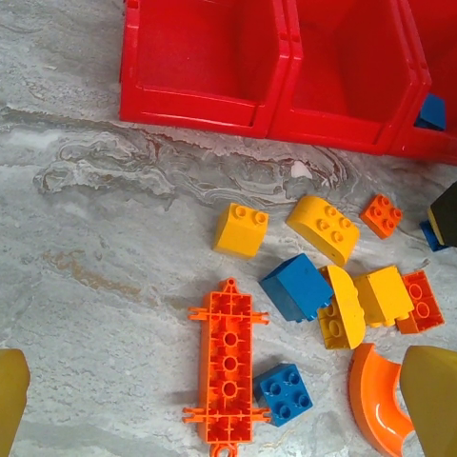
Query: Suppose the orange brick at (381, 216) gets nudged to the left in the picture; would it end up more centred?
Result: Yes.
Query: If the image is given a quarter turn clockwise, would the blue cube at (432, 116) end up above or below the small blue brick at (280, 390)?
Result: Below.
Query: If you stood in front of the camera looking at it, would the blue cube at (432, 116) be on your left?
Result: Yes.
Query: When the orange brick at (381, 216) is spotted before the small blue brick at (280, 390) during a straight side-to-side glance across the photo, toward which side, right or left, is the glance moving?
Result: Left.
